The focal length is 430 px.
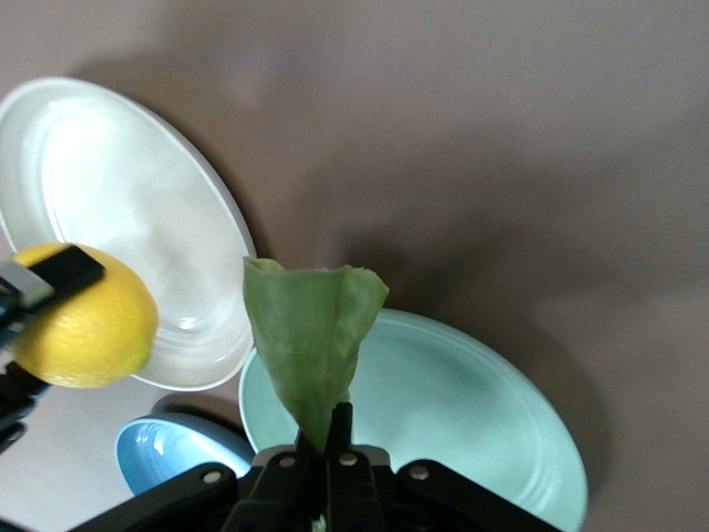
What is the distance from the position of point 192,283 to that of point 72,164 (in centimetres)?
10.0

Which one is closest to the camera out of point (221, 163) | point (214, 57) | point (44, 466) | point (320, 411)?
point (320, 411)

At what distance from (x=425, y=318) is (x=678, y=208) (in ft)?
0.348

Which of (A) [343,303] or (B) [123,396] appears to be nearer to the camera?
(A) [343,303]

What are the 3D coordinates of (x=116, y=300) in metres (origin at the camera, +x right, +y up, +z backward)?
(-0.111, -0.015, -0.196)

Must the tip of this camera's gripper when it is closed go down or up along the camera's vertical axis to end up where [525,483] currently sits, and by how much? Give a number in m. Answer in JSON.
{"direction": "down", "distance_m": 0.057}

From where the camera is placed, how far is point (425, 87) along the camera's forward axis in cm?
16.7

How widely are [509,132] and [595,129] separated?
0.097ft

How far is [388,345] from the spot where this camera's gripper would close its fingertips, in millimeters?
72

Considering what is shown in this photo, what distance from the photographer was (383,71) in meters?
0.170

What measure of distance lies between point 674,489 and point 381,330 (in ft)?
0.529

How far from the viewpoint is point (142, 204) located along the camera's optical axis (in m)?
0.250

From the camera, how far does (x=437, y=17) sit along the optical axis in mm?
155

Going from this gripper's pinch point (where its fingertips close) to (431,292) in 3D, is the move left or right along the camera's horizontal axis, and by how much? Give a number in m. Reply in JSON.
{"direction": "right", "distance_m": 0.047}

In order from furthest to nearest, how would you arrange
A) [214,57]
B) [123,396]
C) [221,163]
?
1. [123,396]
2. [221,163]
3. [214,57]

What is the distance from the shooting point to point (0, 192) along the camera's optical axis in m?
0.267

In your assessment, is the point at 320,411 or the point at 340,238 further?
the point at 340,238

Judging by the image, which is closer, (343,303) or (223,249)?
(343,303)

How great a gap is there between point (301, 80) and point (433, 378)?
159 millimetres

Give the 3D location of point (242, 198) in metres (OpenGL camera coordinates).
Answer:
(-0.061, 0.036, -0.226)

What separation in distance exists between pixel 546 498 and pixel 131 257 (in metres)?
0.279

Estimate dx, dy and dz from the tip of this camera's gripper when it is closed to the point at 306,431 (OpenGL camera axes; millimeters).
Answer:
(-5, 10, 33)

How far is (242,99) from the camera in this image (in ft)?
0.653

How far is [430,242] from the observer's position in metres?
0.196

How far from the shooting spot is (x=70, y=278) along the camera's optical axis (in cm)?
18.4

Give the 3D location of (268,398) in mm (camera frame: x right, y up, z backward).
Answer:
(-56, -83, -272)

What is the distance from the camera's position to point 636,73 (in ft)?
0.462
